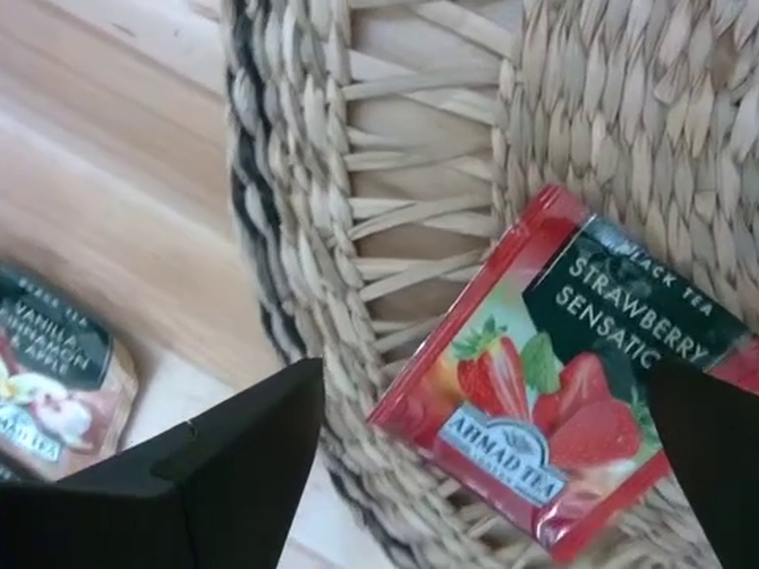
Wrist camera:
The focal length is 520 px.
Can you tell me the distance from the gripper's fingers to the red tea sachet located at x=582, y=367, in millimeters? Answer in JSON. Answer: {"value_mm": 19}
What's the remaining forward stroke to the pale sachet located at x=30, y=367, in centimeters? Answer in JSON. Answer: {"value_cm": 4.5}
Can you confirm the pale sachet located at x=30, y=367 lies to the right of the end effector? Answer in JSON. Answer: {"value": false}
